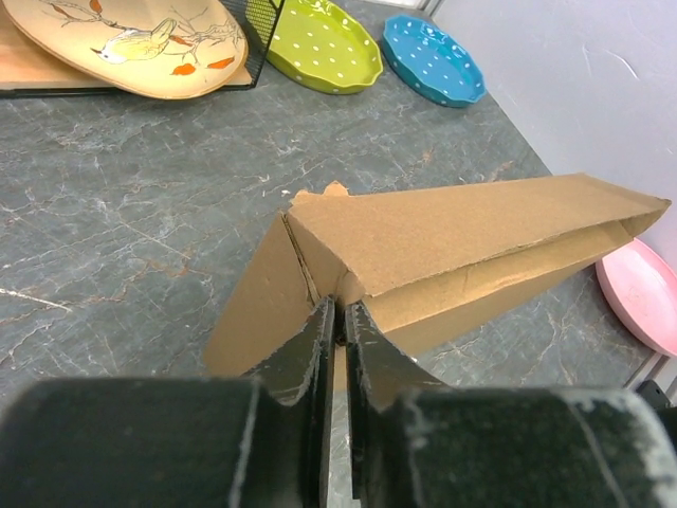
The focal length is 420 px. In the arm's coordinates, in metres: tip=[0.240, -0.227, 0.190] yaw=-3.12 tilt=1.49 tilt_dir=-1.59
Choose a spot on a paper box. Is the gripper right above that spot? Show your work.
Paper box: at (440, 259)
Where the gripper would land: (339, 307)
Error right in the image ≈ 0.033 m
Error up in the image ≈ 0.018 m
Image right, in the arm's axes = (cos(yaw), sin(yaw)) = (cos(-3.12), sin(-3.12)) = (-1.000, -0.022)
Image up, in the arm's axes = (-sin(yaw), cos(yaw)) = (0.022, -1.000)
Move = error right · image right + error up · image up = 0.033 · (-1.000, -0.022) + 0.018 · (0.022, -1.000) = (-0.033, -0.019) m
Target = tip + move = (0.240, -0.227) + (-0.033, -0.019) = (0.207, -0.246) m
Distance to move = √((-0.033)² + (-0.019)²) = 0.038 m
Lined up (within 0.02 m)? 0.038 ≥ 0.02, so no
